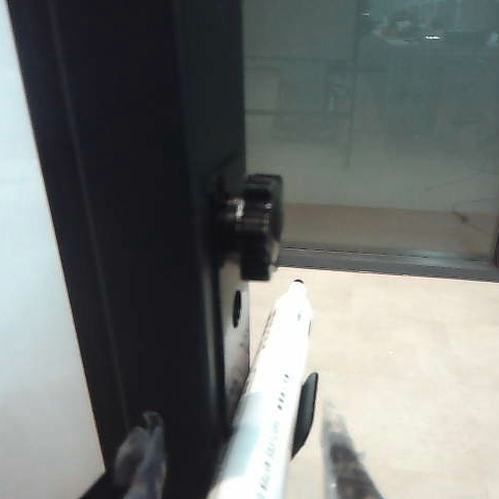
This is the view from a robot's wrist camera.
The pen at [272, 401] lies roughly 2cm from the fingertips.
